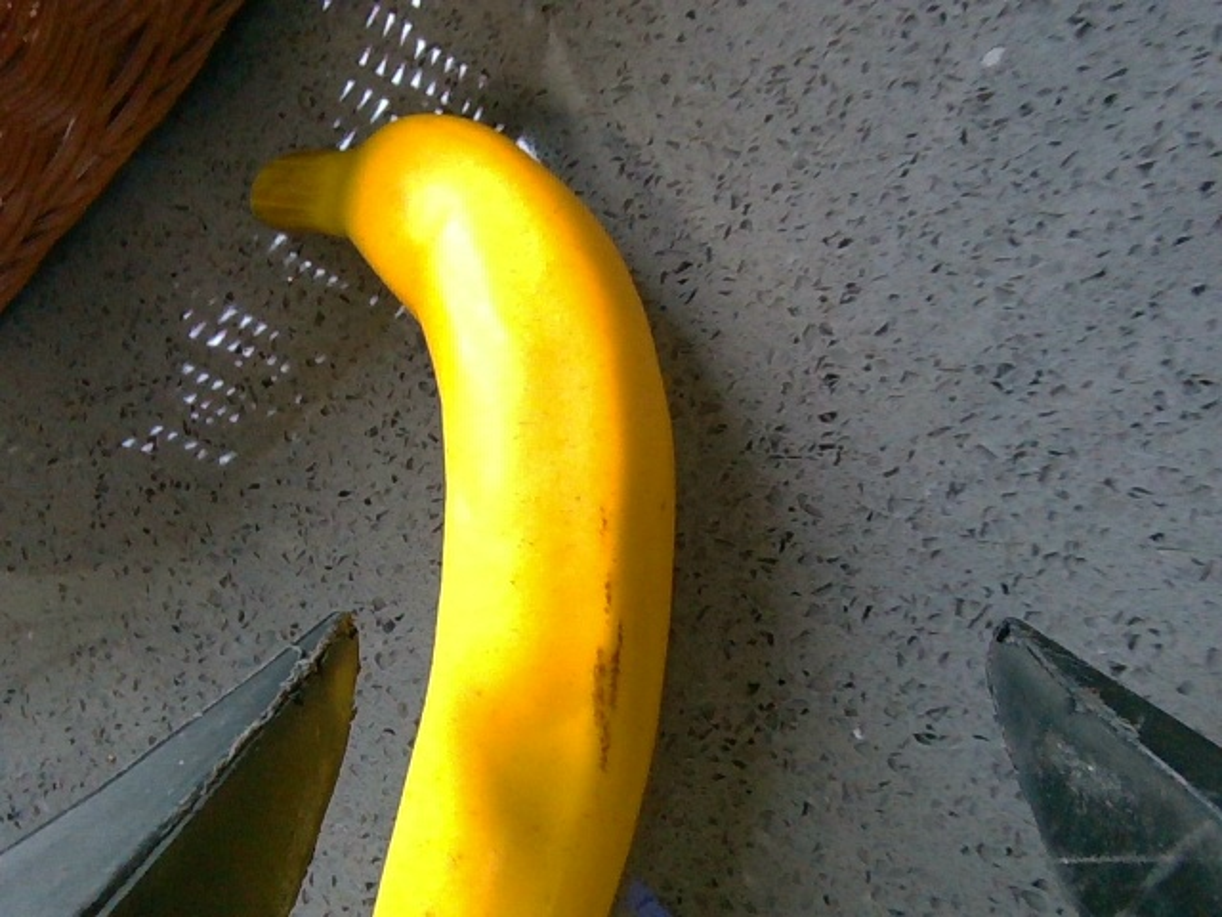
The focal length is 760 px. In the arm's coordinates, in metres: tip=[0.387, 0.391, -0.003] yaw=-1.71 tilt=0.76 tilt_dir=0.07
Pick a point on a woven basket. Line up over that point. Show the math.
Woven basket: pixel (96, 71)
Where the gripper would land: (695, 637)
Gap right in the image ~ -0.117 m
Gap up in the image ~ 0.110 m
Image right, in the arm's axes = (cos(yaw), sin(yaw)) = (cos(-1.71), sin(-1.71)) = (-0.139, -0.990)
Image up, in the arm's axes = (-sin(yaw), cos(yaw)) = (0.990, -0.139)
Move = gap right * image right + gap up * image up = -0.117 * (-0.139, -0.990) + 0.110 * (0.990, -0.139) = (0.125, 0.101) m
Target = tip + move = (0.387, 0.391) + (0.125, 0.101) = (0.512, 0.492) m
Distance to move = sqrt(0.125**2 + 0.101**2) = 0.161 m
Lined up already (within 0.02 m)? 0.161 >= 0.02, so no
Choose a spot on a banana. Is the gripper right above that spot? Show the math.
Banana: pixel (516, 822)
Where the gripper would land: (695, 637)
Gap right in the image ~ -0.023 m
Gap up in the image ~ -0.025 m
Image right, in the arm's axes = (cos(yaw), sin(yaw)) = (cos(-1.71), sin(-1.71)) = (-0.139, -0.990)
Image up, in the arm's axes = (-sin(yaw), cos(yaw)) = (0.990, -0.139)
Move = gap right * image right + gap up * image up = -0.023 * (-0.139, -0.990) + (-0.025) * (0.990, -0.139) = (-0.022, 0.026) m
Target = tip + move = (0.387, 0.391) + (-0.022, 0.026) = (0.365, 0.417) m
Distance to move = sqrt((-0.022)**2 + 0.026**2) = 0.034 m
Lined up (within 0.02 m)? 0.034 >= 0.02, so no
